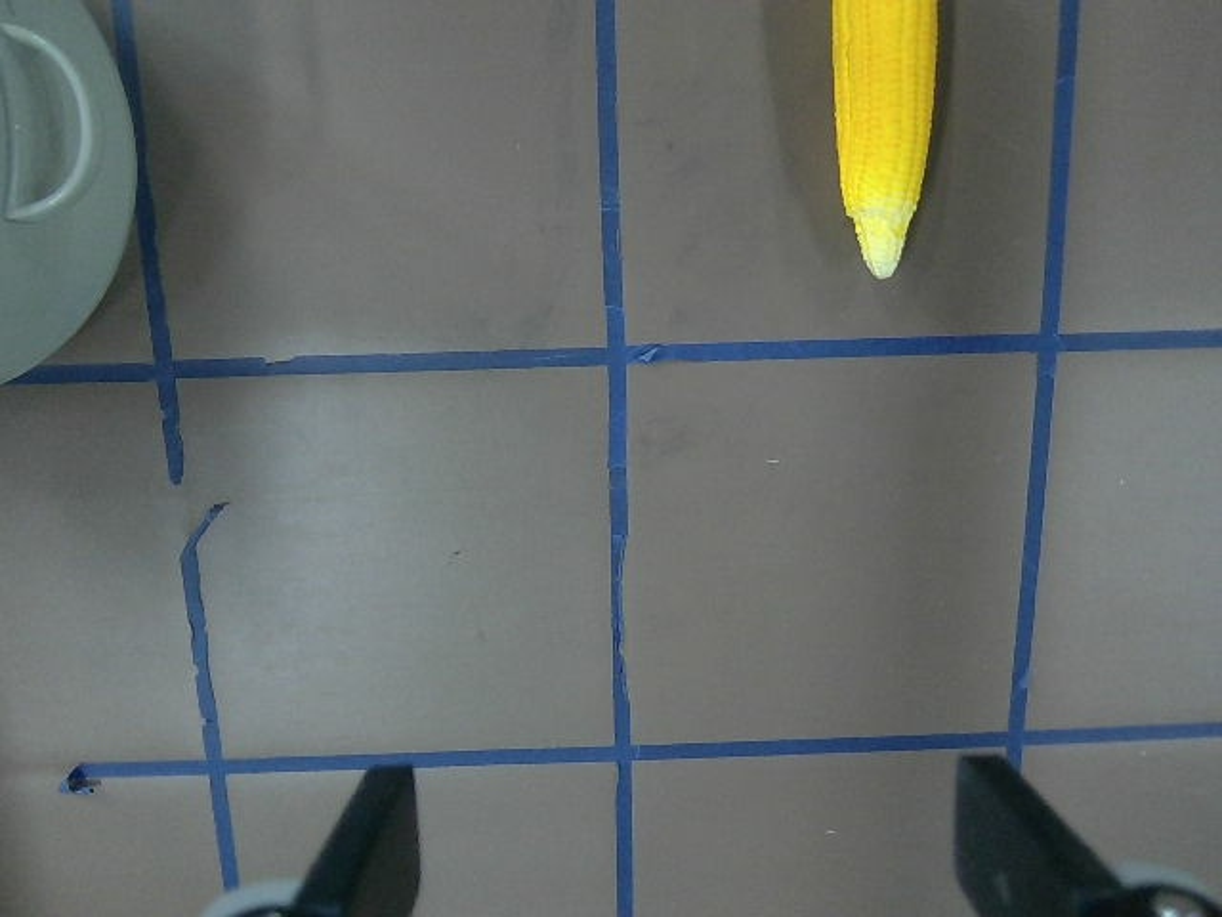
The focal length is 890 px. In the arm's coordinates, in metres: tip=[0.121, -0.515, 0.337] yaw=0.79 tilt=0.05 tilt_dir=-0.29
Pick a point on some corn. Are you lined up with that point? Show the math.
Corn: pixel (884, 115)
Going straight down, the gripper lands at: (626, 474)
Gap right in the image ≈ 0.126 m
Gap up in the image ≈ 0.177 m
Image right, in the arm's axes = (cos(yaw), sin(yaw)) = (cos(0.79), sin(0.79)) = (0.704, 0.710)
Image up, in the arm's axes = (-sin(yaw), cos(yaw)) = (-0.710, 0.704)
Move = gap right * image right + gap up * image up = 0.126 * (0.704, 0.710) + 0.177 * (-0.710, 0.704) = (-0.037, 0.214) m
Goal = tip + move = (0.121, -0.515) + (-0.037, 0.214) = (0.084, -0.301) m
Distance to move = sqrt((-0.037)^2 + 0.214^2) = 0.217 m
Lined up (within 0.02 m)? 0.217 >= 0.02, so no
